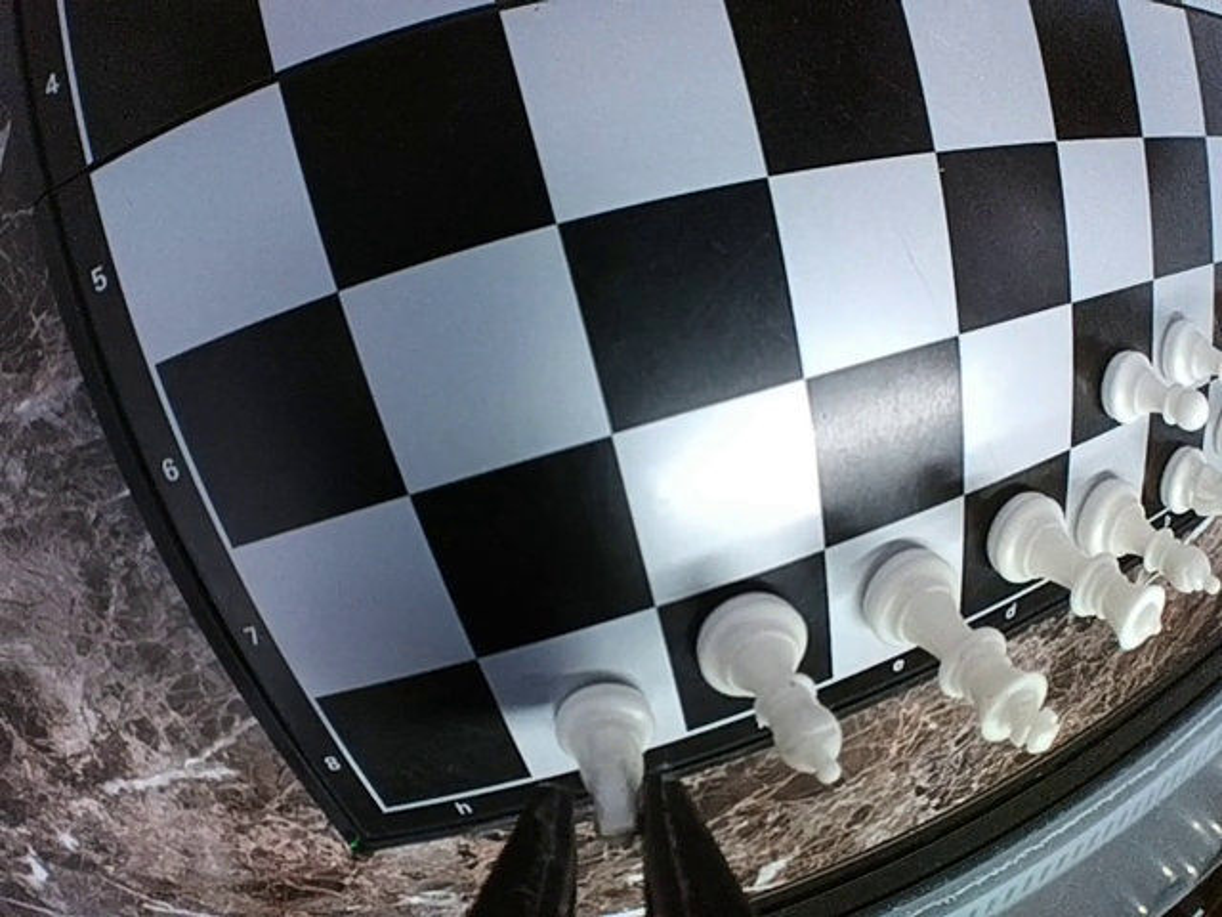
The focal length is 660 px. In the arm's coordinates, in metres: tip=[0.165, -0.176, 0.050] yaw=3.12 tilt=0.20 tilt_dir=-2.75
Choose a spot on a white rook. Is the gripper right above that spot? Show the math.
White rook: pixel (610, 734)
Where the gripper would land: (598, 764)
Gap right in the image ≈ 0.003 m
Gap up in the image ≈ 0.005 m
Image right, in the arm's axes = (cos(yaw), sin(yaw)) = (cos(3.12), sin(3.12)) = (-1.000, 0.022)
Image up, in the arm's axes = (-sin(yaw), cos(yaw)) = (-0.022, -1.000)
Move = gap right * image right + gap up * image up = 0.003 * (-1.000, 0.022) + 0.005 * (-0.022, -1.000) = (-0.003, -0.005) m
Target = tip + move = (0.165, -0.176) + (-0.003, -0.005) = (0.162, -0.181) m
Length of the move = sqrt((-0.003)^2 + (-0.005)^2) = 0.006 m
Lined up (within 0.02 m)? 0.006 < 0.02, so yes
